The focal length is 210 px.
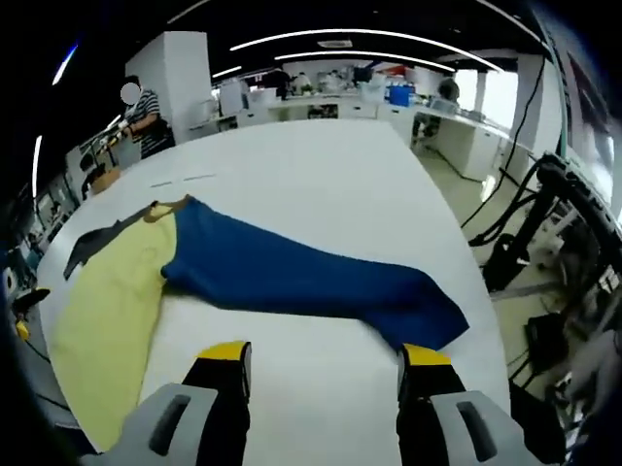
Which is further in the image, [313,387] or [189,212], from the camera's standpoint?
[189,212]

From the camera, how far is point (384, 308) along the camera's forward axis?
0.513 feet

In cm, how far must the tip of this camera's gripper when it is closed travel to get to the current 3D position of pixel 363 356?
2.9

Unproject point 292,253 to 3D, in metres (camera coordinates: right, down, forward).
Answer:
(-0.030, 0.004, 0.207)

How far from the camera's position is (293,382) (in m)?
0.122

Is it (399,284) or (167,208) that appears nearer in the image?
(399,284)

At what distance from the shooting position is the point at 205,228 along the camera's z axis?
0.809 ft

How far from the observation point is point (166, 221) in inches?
10.08

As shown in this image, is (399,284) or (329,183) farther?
(329,183)

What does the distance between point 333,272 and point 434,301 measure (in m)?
0.094

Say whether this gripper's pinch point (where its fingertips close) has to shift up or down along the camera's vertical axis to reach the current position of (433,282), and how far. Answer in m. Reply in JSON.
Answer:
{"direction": "up", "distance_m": 0.028}

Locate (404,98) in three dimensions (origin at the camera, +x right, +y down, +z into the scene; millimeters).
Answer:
(902, -1644, 1651)

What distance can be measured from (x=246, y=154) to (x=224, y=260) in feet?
1.295

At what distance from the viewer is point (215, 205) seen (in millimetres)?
304

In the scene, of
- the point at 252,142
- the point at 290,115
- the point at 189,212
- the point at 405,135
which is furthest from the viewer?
the point at 290,115

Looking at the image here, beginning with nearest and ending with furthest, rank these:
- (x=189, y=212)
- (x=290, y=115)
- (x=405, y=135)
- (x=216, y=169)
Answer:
(x=189, y=212) → (x=216, y=169) → (x=405, y=135) → (x=290, y=115)

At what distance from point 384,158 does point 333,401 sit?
0.440m

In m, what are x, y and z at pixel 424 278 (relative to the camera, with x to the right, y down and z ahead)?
(0.088, 0.024, 0.161)

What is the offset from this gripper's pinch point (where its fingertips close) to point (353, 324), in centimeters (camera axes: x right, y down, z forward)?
(1.3, 0.3, 2.3)

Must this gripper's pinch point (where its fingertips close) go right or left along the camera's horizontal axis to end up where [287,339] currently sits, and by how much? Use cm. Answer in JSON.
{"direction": "left", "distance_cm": 3.7}

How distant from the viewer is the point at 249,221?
0.261m

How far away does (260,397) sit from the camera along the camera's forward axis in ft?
0.372

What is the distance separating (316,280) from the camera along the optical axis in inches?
7.10

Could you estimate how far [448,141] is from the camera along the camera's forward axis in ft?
7.215

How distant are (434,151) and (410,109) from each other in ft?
4.424

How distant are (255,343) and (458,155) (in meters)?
2.934
